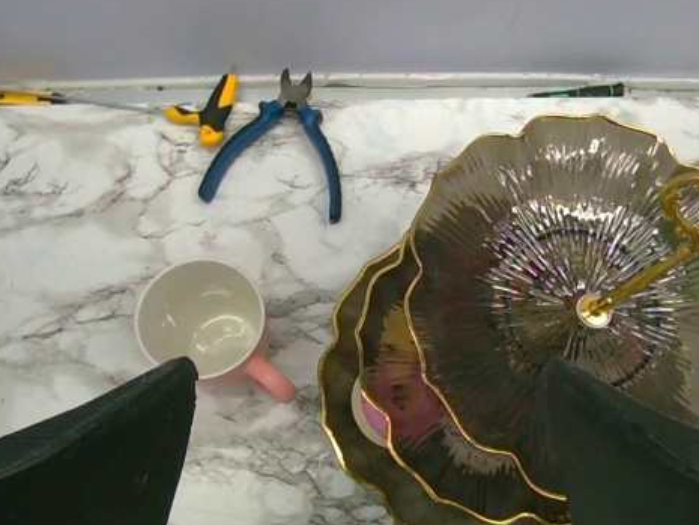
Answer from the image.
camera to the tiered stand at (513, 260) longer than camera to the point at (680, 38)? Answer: No
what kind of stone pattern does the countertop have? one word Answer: marble
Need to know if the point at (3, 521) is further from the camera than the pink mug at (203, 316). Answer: No
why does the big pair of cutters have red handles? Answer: they're not red, they're blue
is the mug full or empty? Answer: the mug is empty.
